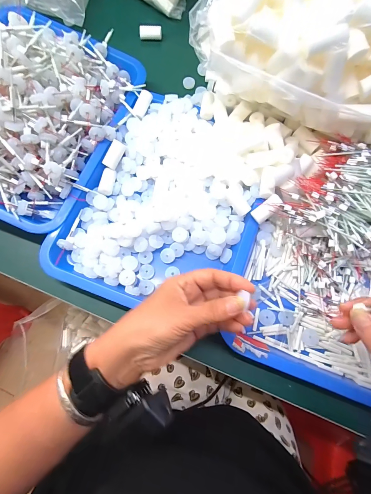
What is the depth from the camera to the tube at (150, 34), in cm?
50.0
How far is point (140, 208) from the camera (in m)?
0.354
